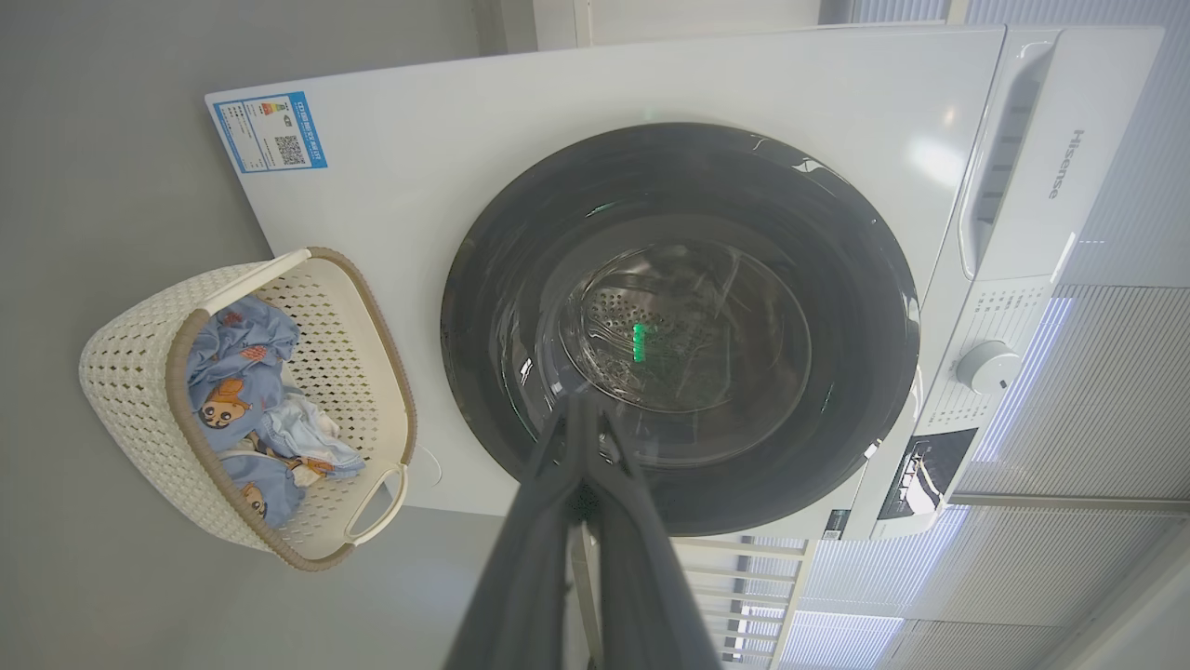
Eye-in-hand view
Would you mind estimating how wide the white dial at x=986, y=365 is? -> My estimate is 5.3cm.
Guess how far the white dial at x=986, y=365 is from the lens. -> 43.0cm, roughly.
